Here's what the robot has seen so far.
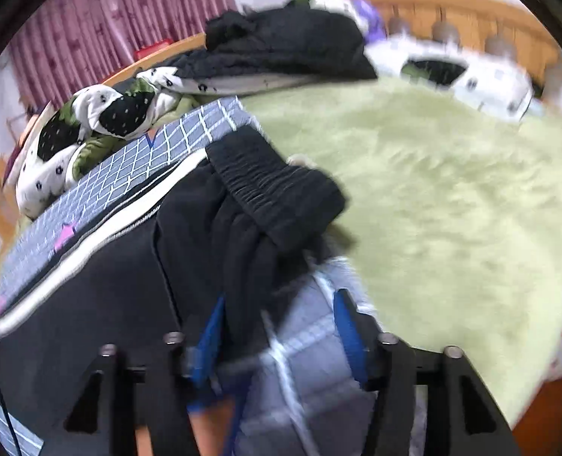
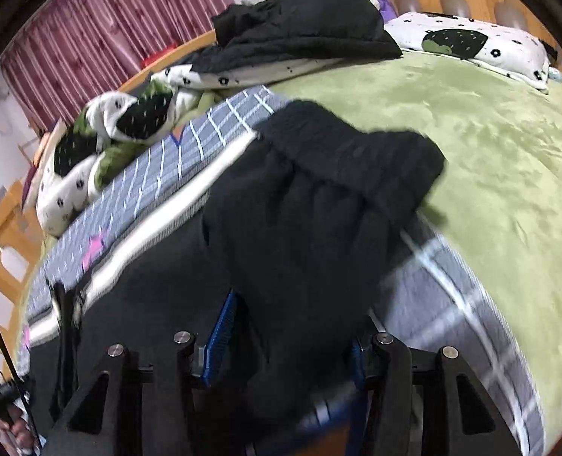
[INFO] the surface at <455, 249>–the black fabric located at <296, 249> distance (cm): 9.0
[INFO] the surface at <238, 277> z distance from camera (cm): 12.2
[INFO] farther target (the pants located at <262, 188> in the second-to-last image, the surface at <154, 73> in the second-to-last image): surface at <154, 73> in the second-to-last image
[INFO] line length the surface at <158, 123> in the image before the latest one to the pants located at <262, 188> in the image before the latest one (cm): 57.6
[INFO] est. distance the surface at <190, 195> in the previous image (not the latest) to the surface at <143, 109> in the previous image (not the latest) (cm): 53.1
